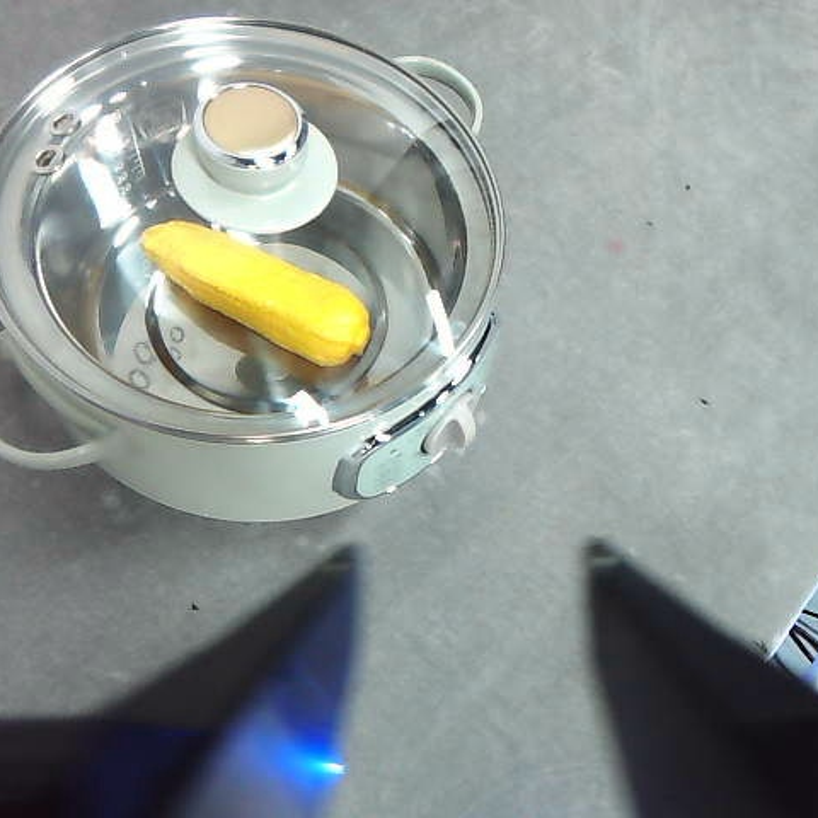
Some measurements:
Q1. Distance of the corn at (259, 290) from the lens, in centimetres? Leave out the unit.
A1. 39.9

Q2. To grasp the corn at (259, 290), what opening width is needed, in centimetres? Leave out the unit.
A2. 4.0

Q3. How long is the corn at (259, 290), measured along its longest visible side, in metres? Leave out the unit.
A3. 0.137

